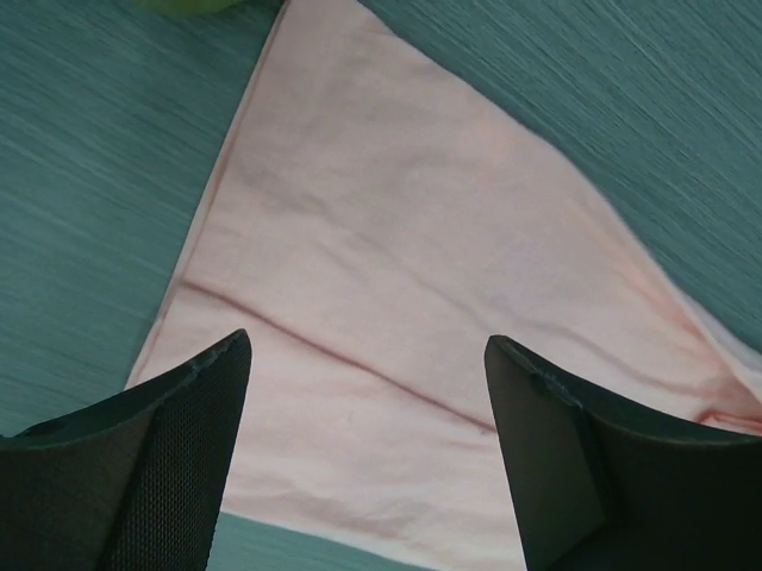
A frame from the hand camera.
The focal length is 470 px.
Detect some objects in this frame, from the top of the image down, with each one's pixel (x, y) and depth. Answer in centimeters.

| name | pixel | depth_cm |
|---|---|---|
| green object | [659, 105] | 28.7 |
| pink cloth | [369, 219] | 27.7 |

